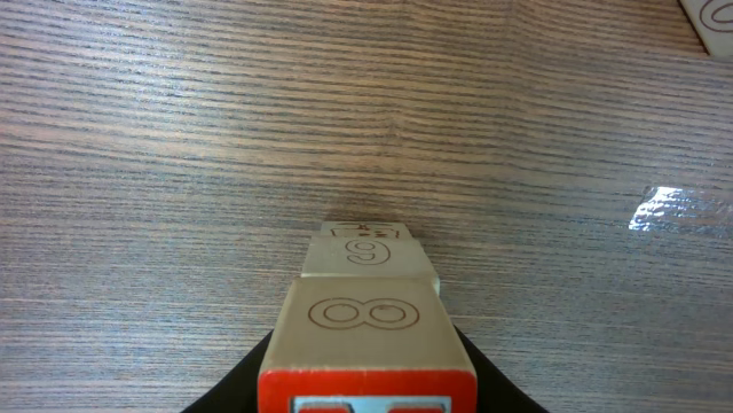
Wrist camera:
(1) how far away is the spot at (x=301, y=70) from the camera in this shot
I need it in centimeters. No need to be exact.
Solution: 13 cm
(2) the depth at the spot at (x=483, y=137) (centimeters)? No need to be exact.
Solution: 13 cm
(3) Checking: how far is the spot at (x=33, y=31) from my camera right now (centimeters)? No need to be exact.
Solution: 12 cm
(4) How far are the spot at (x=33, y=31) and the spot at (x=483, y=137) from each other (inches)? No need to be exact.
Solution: 6 in
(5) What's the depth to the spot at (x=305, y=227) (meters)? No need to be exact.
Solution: 0.14 m
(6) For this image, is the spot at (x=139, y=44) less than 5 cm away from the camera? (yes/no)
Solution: no
